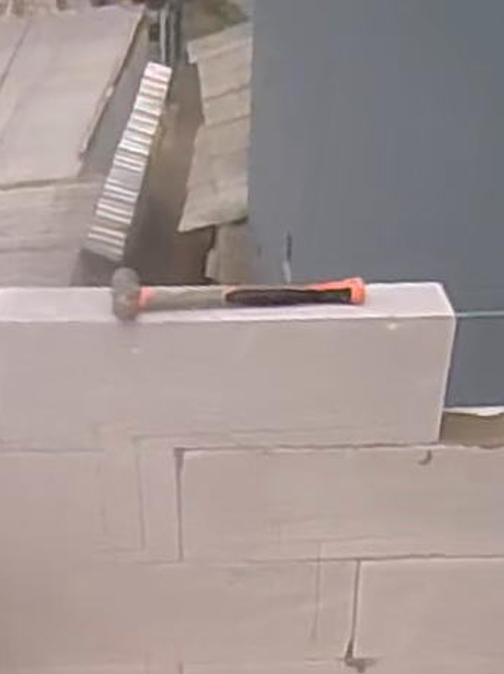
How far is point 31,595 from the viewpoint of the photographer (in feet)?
5.510

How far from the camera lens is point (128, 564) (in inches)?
64.62

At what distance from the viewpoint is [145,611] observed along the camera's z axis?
5.575 feet

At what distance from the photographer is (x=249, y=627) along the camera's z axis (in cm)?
171.3

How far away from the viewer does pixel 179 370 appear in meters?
1.444

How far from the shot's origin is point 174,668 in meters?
1.750

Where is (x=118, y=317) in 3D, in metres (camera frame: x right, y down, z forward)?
(-0.175, -0.025, 1.400)

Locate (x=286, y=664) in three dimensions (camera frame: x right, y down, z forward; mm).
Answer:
(60, 550, 1759)

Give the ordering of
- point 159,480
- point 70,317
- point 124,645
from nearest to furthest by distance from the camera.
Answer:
point 70,317
point 159,480
point 124,645

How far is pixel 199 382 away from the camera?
1.462 meters

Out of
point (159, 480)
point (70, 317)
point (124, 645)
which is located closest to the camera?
point (70, 317)

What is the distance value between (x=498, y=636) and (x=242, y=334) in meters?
0.709

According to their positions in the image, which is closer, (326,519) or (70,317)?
(70,317)

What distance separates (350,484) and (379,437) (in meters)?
0.100

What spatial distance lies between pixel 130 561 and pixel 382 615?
421mm

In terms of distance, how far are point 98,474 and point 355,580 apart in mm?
449

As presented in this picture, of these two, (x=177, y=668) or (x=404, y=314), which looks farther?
(x=177, y=668)

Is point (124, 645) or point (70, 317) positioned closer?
point (70, 317)

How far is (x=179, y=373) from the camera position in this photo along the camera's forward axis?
144.7 cm

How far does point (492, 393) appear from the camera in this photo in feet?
6.661

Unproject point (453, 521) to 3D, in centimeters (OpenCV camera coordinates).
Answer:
(30.6, 28.1, 162.6)

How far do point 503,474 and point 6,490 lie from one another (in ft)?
2.423

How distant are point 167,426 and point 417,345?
14.22 inches
